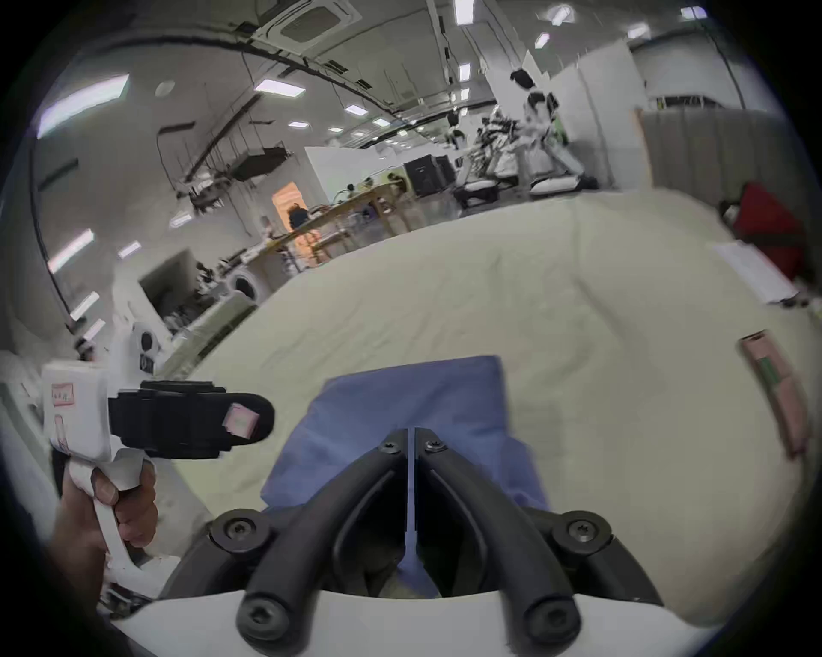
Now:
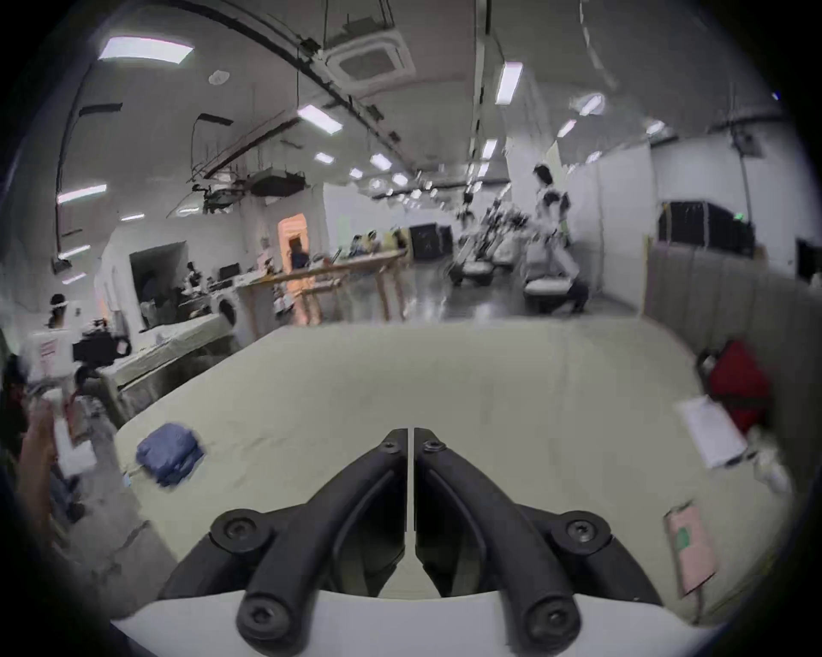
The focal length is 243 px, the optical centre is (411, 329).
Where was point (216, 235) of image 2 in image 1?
[215, 231]
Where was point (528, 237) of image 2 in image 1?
[525, 145]
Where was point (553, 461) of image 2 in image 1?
[580, 297]
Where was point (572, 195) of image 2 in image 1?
[558, 95]
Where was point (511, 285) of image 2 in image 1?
[520, 194]
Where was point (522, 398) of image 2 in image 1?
[533, 253]
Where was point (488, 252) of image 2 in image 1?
[489, 169]
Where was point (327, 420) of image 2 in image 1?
[333, 321]
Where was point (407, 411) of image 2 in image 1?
[411, 290]
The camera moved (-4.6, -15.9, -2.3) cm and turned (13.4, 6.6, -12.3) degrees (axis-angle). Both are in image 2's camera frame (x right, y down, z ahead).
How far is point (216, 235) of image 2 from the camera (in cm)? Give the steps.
In image 1: (215, 231)
Lens distortion: too large to triangulate
Depth ≈ 556.0 cm
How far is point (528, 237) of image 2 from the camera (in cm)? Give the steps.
In image 1: (525, 145)
Lens distortion: too large to triangulate
Depth ≈ 330.3 cm
